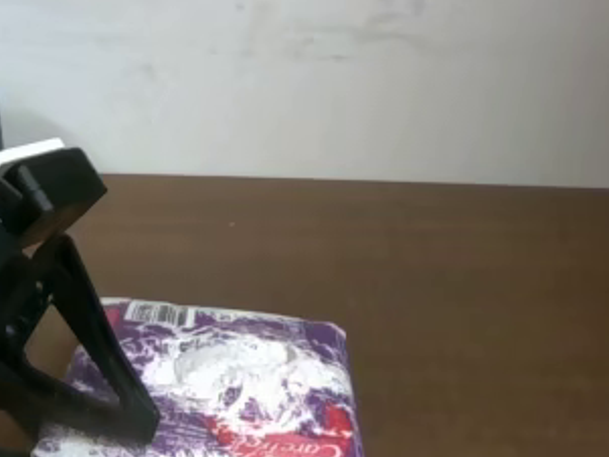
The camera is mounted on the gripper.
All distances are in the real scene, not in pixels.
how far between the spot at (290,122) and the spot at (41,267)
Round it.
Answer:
approximately 43 cm
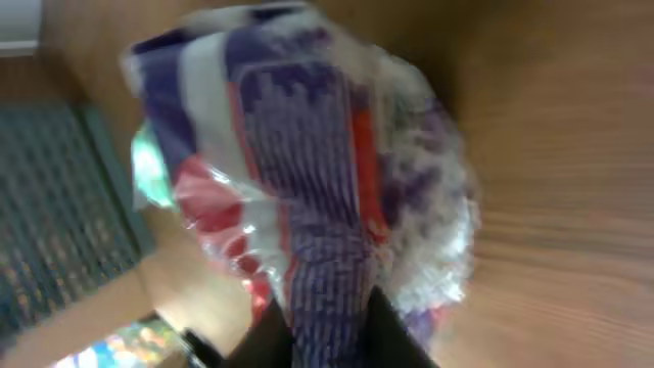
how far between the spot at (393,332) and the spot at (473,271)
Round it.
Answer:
approximately 13 cm
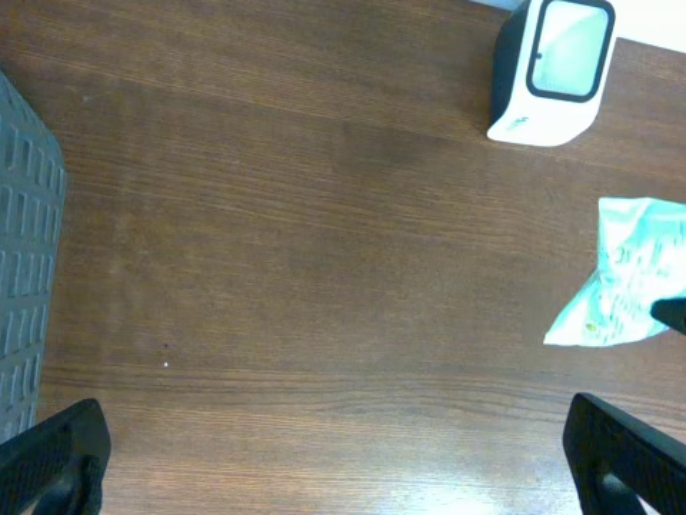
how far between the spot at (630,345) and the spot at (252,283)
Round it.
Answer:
approximately 40 cm
